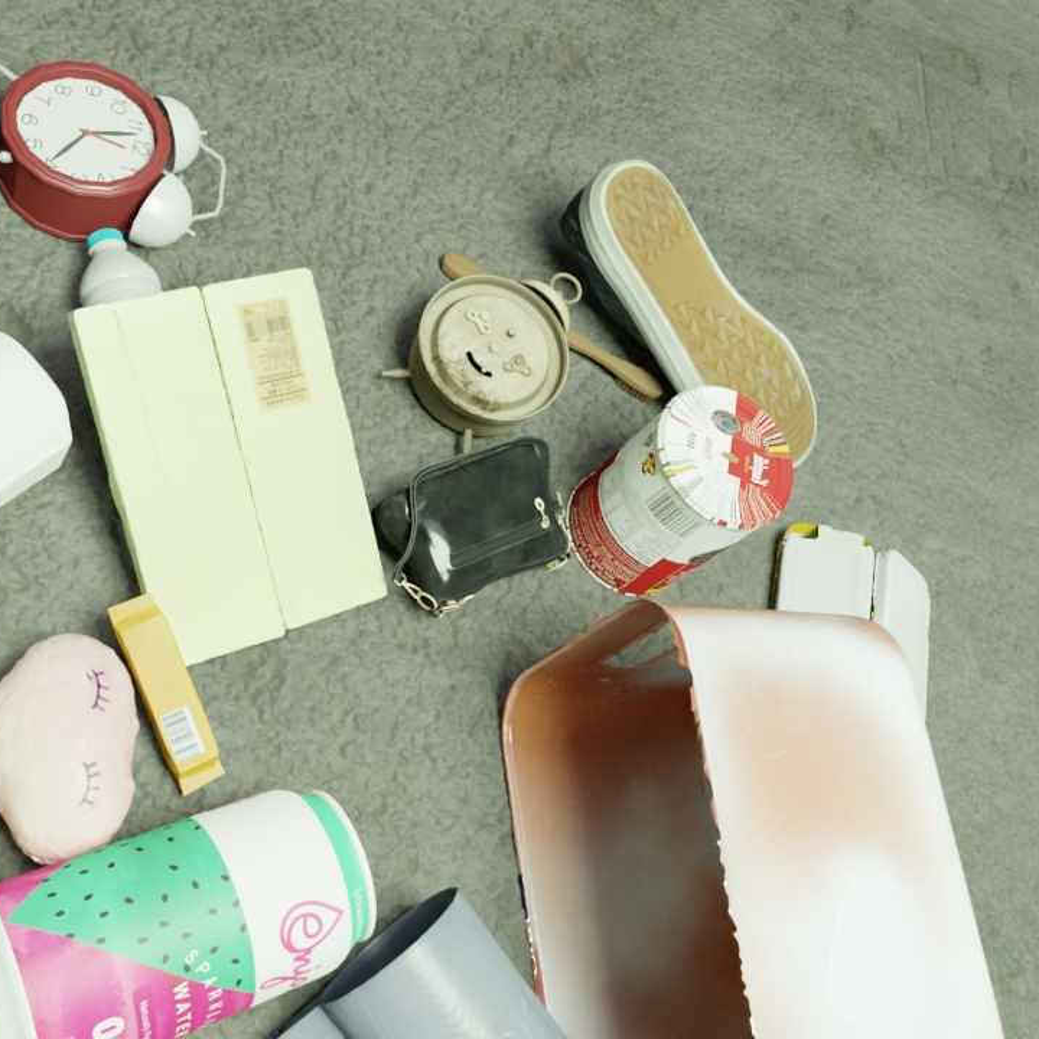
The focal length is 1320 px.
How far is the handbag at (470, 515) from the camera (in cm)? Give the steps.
Edge pixels: (381, 548), (551, 482)
Physical size: about 10.3 cm
Size in the image = sqrt((551 - 381)^2 + (548 - 482)^2) = 182 px
Depth = focal length * physical size / size in the image = 1320 * 10.3 / 182 = 74.7 cm
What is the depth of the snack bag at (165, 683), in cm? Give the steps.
Edge pixels: (129, 599), (205, 784)
Physical size: about 9.8 cm
Size in the image = sqrt((205 - 129)^2 + (784 - 599)^2) = 200 px
Depth = focal length * physical size / size in the image = 1320 * 9.8 / 200 = 64.7 cm
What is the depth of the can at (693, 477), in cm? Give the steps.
Edge pixels: (592, 575), (770, 415)
Physical size: about 14.1 cm
Size in the image = sqrt((770 - 592)^2 + (575 - 415)^2) = 239 px
Depth = focal length * physical size / size in the image = 1320 * 14.1 / 239 = 77.9 cm
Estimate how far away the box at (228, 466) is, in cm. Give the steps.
Edge pixels: (188, 286), (276, 637)
Physical size: about 18.7 cm
Size in the image = sqrt((276 - 188)^2 + (637 - 286)^2) = 362 px
Depth = focal length * physical size / size in the image = 1320 * 18.7 / 362 = 68.2 cm
